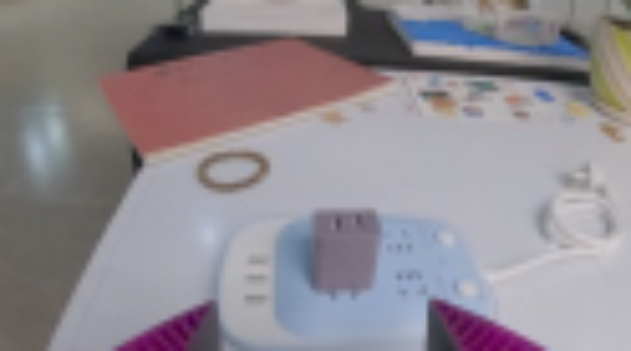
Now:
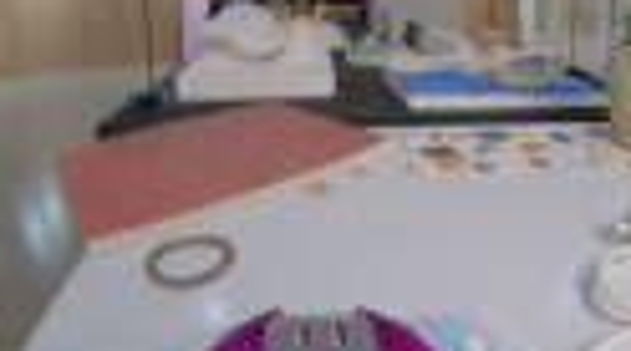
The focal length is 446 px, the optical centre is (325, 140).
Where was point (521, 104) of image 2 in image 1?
[513, 60]
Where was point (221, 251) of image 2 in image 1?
[257, 163]
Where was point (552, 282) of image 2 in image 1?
[514, 208]
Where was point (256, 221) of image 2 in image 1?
[284, 141]
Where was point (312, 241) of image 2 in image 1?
[330, 159]
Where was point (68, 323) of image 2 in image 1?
[137, 217]
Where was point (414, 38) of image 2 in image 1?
out of view
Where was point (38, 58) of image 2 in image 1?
out of view
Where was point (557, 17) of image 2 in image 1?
out of view
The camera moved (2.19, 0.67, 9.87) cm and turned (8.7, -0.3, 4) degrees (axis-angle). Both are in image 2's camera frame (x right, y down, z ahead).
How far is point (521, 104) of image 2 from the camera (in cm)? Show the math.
Match in image 1: (513, 60)
Lens distortion: too large to triangulate
Depth by eye ≈ 78.8 cm
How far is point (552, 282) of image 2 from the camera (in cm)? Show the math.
Match in image 1: (514, 208)
Lens distortion: too large to triangulate
Depth by eye ≈ 29.6 cm
